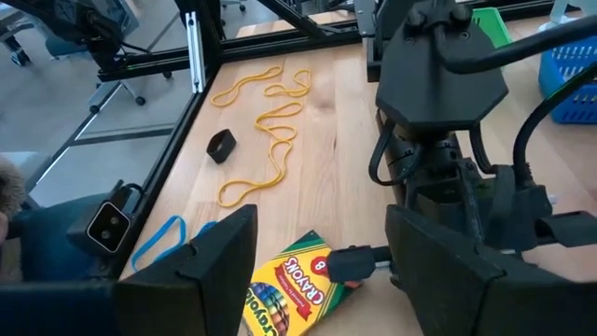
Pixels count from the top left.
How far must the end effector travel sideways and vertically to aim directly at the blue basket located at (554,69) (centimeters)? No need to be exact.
28 centimeters right and 4 centimeters up to line up with the blue basket located at (554,69).
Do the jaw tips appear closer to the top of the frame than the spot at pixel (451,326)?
Yes.
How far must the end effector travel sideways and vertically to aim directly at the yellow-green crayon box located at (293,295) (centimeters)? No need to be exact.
1 centimeter left and 14 centimeters down to line up with the yellow-green crayon box located at (293,295).
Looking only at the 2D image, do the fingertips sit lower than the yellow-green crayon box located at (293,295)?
No.
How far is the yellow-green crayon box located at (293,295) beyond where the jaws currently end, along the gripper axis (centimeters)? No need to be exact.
11 centimeters ahead.
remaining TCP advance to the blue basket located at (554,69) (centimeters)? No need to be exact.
Approx. 27 centimeters.
